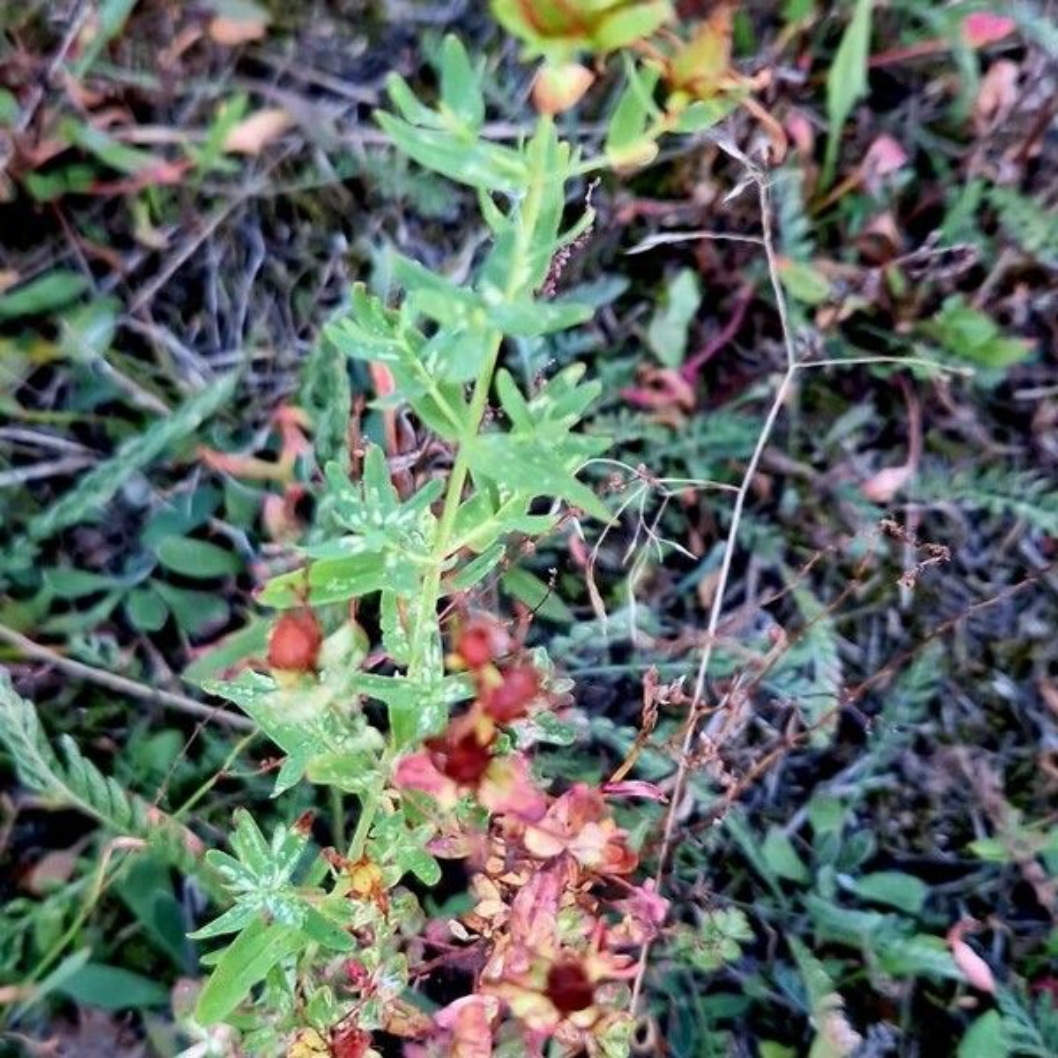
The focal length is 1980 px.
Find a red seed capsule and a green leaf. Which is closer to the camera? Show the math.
Red seed capsule: pixel (461, 757), depth ≈ 17.2 cm
Green leaf: pixel (129, 461), depth ≈ 25.5 cm
Compare the depths: 17.2 < 25.5
Closer: red seed capsule
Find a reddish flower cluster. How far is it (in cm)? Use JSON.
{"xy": [529, 879], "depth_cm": 19.4}
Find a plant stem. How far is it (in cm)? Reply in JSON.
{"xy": [471, 434], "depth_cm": 18.0}
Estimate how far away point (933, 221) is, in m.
0.292
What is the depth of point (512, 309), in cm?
17.0
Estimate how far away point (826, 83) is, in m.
0.294
